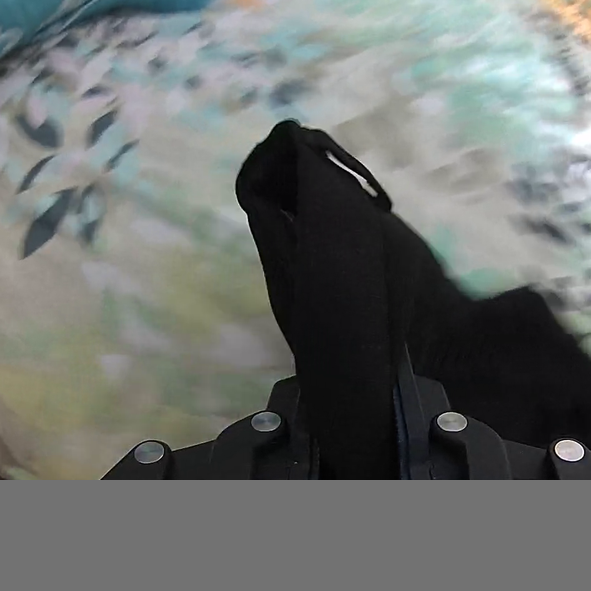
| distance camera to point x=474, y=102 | 39.7 cm |
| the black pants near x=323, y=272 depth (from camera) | 9.5 cm |
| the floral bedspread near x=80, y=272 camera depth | 21.6 cm |
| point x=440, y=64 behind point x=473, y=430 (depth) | 34.1 cm |
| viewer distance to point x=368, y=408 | 8.0 cm |
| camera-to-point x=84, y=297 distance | 21.0 cm |
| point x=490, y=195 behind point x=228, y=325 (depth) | 11.1 cm |
